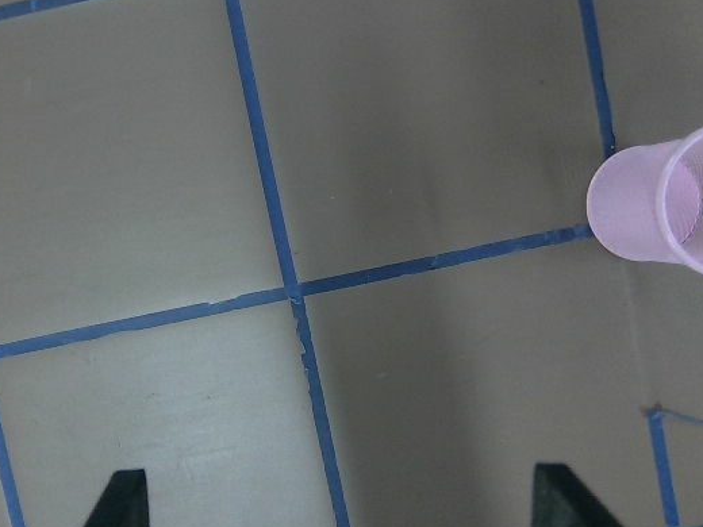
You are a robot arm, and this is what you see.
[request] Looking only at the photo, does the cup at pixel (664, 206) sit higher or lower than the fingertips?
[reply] higher
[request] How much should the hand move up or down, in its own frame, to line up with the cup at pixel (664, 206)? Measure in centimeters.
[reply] 6.3 up
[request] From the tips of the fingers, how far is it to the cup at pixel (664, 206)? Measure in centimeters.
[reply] 29.1
